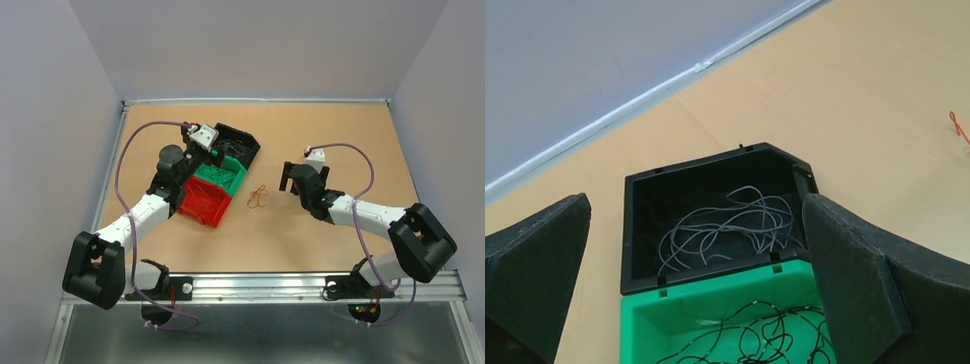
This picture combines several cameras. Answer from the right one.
Seen from the camera, the black bin at (688, 170) lies at a depth of 0.38 metres.
The black bin at (688, 170) lies to the gripper's left.
